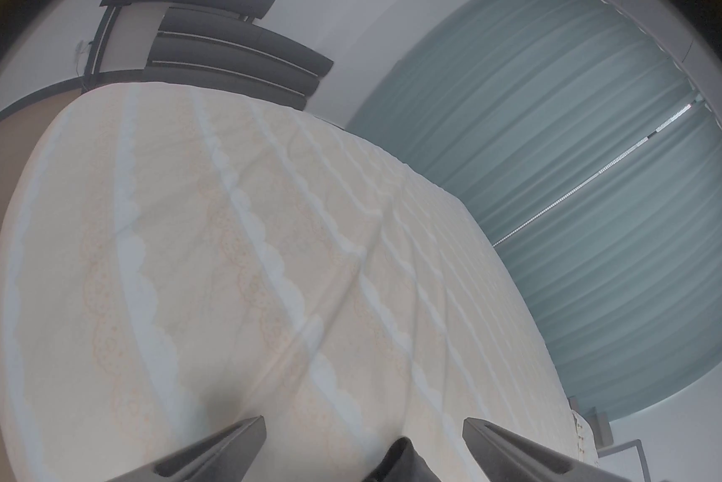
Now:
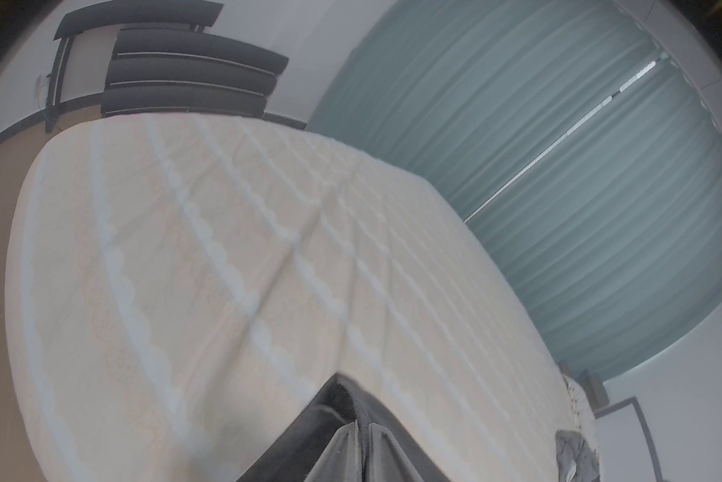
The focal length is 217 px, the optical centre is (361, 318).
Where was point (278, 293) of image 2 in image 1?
[344, 321]
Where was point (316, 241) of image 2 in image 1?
[378, 260]
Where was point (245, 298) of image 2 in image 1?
[307, 326]
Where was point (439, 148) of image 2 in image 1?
[473, 170]
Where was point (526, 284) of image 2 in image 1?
[546, 316]
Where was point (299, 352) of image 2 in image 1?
[366, 397]
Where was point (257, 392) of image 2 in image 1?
[320, 450]
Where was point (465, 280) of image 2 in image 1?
[500, 312]
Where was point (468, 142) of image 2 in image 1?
[503, 167]
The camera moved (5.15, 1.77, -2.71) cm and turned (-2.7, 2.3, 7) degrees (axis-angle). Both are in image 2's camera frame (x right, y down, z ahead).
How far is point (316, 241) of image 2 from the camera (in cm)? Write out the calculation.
In image 1: (378, 260)
Lens distortion: small
Without the rotation = (378, 260) rotated by (2.7, -2.3, -7) degrees = (362, 248)
Disparity in x = 362 - 316 = 46 px
Pixels from centre = 362 - 361 = 1 px
Depth = (focal length * move right - pixels from centre * move ahead) / disparity = (217 * 5.15 - 1 * (-2.71)) / 46 = (1117.55 - (-2.71)) / 46 = 1120.26 / 46 = 24.4 cm
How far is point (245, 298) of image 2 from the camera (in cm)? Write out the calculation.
In image 1: (307, 326)
Lens distortion: too large to triangulate
Depth by eye ≈ 15.3 cm
